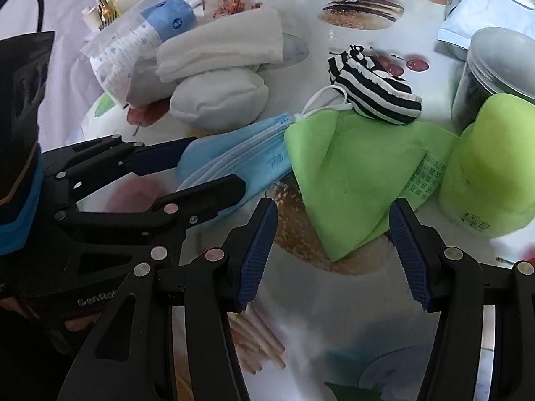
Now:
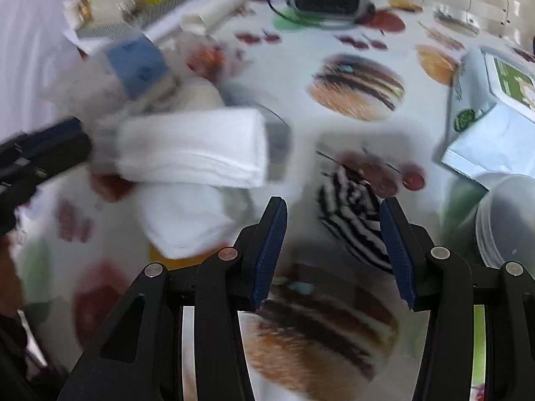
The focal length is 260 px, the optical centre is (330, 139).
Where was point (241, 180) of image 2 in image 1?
[263, 56]
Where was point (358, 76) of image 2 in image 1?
[361, 3]
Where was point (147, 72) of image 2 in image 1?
[178, 22]
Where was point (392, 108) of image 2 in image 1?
[394, 20]
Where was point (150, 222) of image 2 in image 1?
[182, 104]
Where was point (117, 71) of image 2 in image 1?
[152, 24]
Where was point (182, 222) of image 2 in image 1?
[211, 89]
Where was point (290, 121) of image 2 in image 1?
[304, 37]
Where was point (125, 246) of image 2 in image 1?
hidden
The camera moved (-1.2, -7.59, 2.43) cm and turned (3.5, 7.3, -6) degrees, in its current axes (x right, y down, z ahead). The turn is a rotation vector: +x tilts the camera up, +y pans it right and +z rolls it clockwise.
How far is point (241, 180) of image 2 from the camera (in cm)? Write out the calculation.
Same point in image 1: (263, 56)
Lens distortion: too large to triangulate
Depth: about 13.9 cm
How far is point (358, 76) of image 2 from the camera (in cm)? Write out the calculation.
Same point in image 1: (361, 3)
Lens distortion: too large to triangulate
Depth: about 27.1 cm
